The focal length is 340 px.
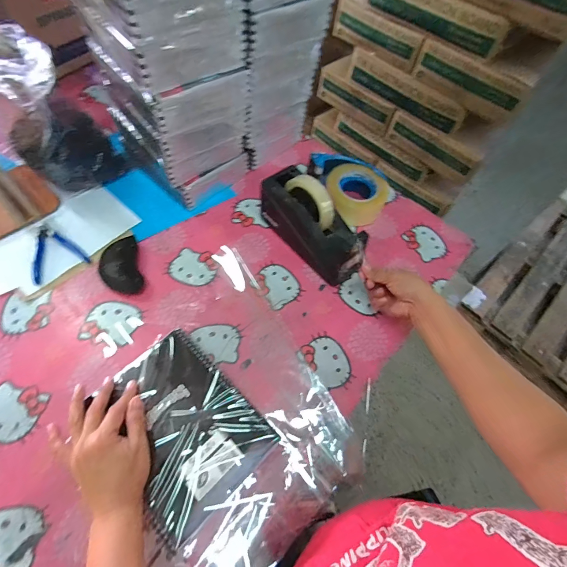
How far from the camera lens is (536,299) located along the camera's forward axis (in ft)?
4.67

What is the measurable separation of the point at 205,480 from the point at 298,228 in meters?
0.38

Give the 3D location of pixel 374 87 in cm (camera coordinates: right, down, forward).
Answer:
(39.2, -84.1, 144.5)

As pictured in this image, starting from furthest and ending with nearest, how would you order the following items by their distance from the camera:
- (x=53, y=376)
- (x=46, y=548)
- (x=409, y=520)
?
(x=53, y=376) > (x=46, y=548) > (x=409, y=520)

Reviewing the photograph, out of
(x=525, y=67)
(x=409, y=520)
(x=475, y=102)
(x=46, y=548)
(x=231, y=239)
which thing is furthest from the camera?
(x=475, y=102)

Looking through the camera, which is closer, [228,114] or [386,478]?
[228,114]

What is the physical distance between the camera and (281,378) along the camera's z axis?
1.645ft

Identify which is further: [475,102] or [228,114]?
[475,102]

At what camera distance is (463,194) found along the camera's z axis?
55.23 inches

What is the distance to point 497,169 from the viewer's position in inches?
48.45

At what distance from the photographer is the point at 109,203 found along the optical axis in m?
0.63

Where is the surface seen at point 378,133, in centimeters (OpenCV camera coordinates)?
(43.8, -69.2, 155.7)

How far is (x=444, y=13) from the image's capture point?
113.4 cm

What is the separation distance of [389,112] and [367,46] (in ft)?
0.88

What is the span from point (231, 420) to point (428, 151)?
56.64 inches

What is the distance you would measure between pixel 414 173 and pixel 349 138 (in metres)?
0.38

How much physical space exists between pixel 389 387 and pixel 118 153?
1.16 meters

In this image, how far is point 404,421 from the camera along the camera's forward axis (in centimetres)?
126.1

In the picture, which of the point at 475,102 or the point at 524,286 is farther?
the point at 524,286

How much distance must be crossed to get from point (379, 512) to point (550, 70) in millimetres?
1249

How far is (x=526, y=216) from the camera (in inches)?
49.65

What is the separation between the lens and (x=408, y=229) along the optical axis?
2.159 ft

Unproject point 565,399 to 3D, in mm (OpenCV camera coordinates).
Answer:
(1091, 447, 1304)
